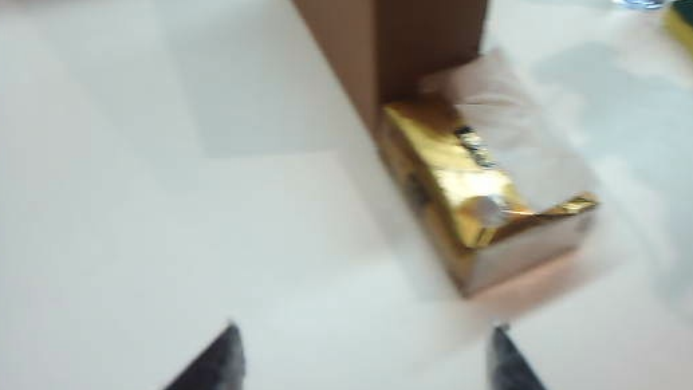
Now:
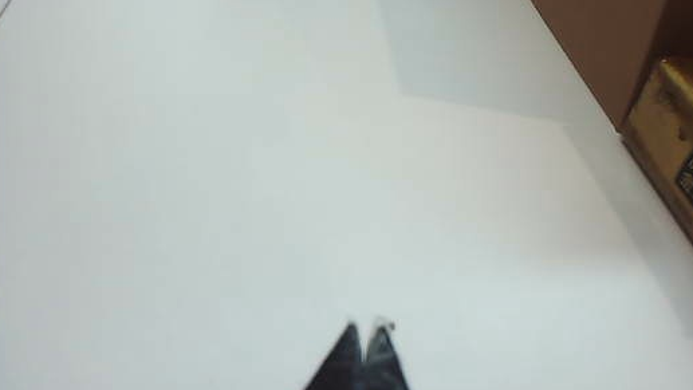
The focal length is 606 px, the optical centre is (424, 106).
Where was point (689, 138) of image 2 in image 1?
[405, 167]
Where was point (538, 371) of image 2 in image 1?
[323, 358]
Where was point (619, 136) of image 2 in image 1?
[377, 150]
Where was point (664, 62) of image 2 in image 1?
[387, 108]
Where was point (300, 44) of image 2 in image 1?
[114, 132]
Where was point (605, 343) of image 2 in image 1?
[365, 324]
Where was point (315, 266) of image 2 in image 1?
[166, 333]
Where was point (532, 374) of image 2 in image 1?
[320, 361]
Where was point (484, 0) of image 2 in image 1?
[267, 34]
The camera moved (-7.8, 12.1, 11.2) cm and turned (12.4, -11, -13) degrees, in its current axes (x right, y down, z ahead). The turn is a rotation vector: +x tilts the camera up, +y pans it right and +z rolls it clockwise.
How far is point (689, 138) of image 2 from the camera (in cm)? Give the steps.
In image 1: (405, 167)
Lens distortion: small
Without the rotation = (405, 167) rotated by (-12.4, 11, 13) degrees = (494, 313)
Shift in x = 494 - 689 = -195 px
Pixels from centre = 494 - 424 = 70 px
Depth = (focal length * move right - pixels from centre * move ahead) / shift = (606 * (-7.8) - 70 * 11.2) / (-195) = (-4726.8 - 784) / (-195) = -5510.8 / (-195) = 28.3 cm
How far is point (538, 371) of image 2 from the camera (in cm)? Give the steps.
In image 1: (323, 358)
Lens distortion: small
Without the rotation = (323, 358) rotated by (-12.4, 11, 13) degrees = (360, 500)
Shift in x = 360 - 538 = -178 px
Pixels from centre = 360 - 424 = -64 px
Depth = (focal length * move right - pixels from centre * move ahead) / shift = (606 * (-7.8) - (-64) * 11.2) / (-178) = (-4726.8 - (-716.8)) / (-178) = -4010 / (-178) = 22.5 cm
